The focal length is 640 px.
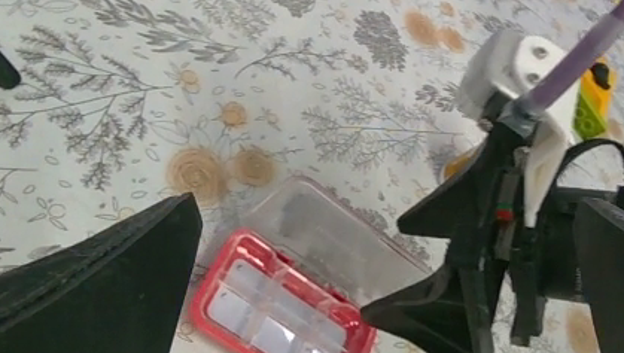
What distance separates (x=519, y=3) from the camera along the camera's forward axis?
717 mm

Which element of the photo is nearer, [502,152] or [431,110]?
[502,152]

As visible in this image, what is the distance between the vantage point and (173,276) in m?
0.139

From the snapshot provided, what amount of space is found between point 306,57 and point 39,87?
196 millimetres

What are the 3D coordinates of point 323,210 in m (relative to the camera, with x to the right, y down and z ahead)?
(0.010, 0.024, 0.455)

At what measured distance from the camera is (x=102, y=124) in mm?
395

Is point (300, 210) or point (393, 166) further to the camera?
point (393, 166)

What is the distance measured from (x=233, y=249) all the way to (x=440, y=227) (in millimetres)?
124

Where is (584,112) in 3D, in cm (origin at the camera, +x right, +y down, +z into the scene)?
(29.7, -6.9, 66.3)

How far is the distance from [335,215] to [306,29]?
0.157 m

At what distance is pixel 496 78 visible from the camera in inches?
9.70

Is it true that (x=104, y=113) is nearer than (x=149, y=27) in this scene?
Yes

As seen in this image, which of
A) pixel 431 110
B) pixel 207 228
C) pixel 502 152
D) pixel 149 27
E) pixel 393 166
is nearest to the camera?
pixel 502 152

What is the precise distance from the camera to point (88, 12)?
1.371ft

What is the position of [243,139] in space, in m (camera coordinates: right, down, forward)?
(-0.045, -0.026, 0.442)

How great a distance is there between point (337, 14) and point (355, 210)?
0.586 ft

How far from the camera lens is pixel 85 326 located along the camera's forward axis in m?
0.102

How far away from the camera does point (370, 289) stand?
451mm

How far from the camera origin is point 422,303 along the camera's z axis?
0.323 meters

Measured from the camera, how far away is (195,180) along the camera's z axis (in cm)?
41.2

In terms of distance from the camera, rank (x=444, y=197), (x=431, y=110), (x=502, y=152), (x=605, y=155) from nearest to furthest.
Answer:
(x=502, y=152) < (x=444, y=197) < (x=431, y=110) < (x=605, y=155)

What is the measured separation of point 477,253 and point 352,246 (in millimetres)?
192

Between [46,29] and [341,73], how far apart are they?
21.7 cm
